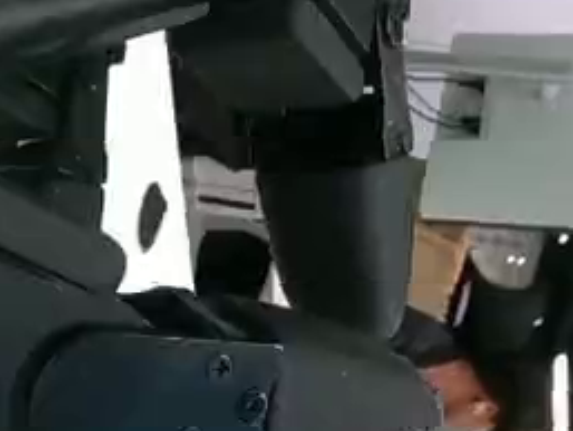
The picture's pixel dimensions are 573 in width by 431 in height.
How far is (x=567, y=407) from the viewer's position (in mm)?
5053

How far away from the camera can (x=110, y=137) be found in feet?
2.05

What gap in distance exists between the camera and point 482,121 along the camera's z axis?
4.671 ft

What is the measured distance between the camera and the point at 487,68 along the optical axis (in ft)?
4.74

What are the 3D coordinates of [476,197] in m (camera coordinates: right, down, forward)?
(0.277, -0.026, 1.292)

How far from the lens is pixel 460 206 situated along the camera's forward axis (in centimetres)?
128.5

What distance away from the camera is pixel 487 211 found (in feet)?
4.16

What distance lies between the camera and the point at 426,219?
1.28 meters

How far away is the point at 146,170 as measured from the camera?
72.4 centimetres

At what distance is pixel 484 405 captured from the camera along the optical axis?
6.688 feet
